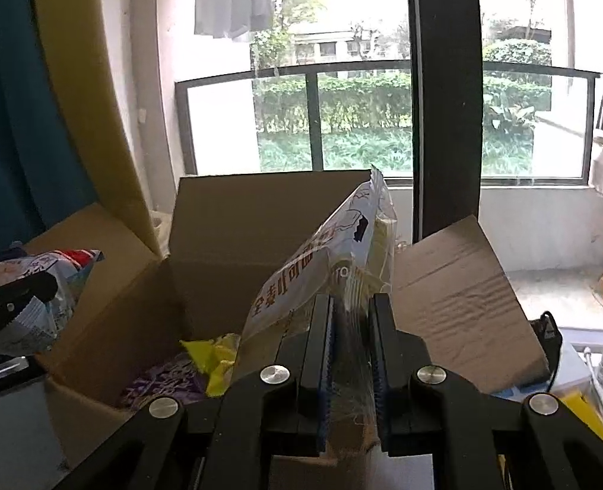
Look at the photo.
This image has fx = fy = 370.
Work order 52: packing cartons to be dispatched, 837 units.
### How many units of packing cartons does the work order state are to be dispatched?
The work order states that 837 units are to be dispatched.

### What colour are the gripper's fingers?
The gripper's fingers are black.

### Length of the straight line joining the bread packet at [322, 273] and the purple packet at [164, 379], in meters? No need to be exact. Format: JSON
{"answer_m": 0.33}

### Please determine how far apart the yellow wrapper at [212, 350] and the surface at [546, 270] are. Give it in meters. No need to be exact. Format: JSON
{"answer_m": 2.02}

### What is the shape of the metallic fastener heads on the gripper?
The metallic fastener heads are round.

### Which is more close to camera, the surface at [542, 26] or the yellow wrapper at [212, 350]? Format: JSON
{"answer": "yellow wrapper at [212, 350]"}

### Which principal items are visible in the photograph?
The photograph shows a gripper, an open cardboard box, several plastic packets, curtains, and a window with a railing and greenery beyond it.

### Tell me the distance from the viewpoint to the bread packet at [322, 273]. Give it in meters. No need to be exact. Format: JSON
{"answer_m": 0.13}

